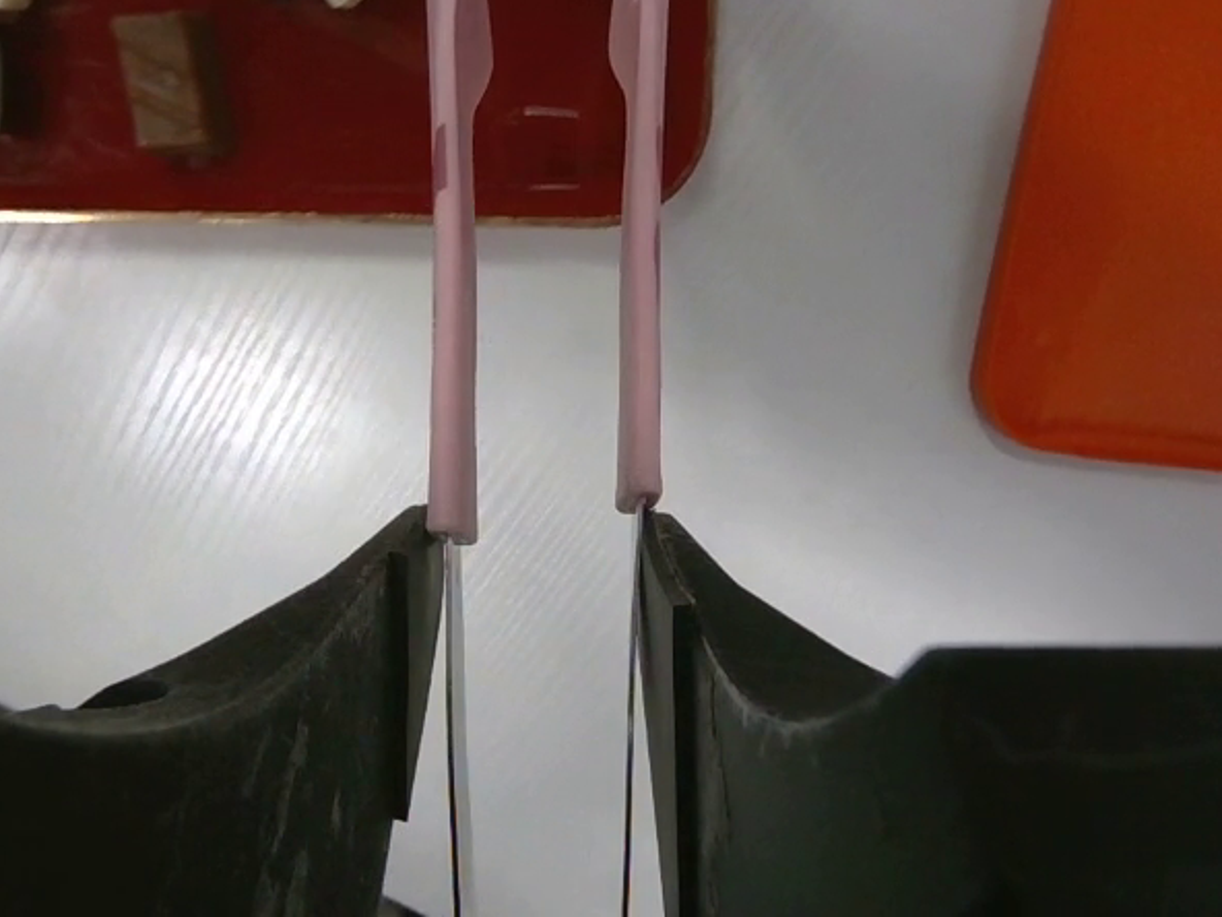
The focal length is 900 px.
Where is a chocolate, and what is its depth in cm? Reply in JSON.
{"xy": [166, 40], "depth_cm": 22.3}
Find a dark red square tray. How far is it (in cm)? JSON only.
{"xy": [323, 69], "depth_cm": 23.8}
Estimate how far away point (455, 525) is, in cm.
14.0
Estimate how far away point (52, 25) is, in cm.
23.3
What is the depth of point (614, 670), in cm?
29.5
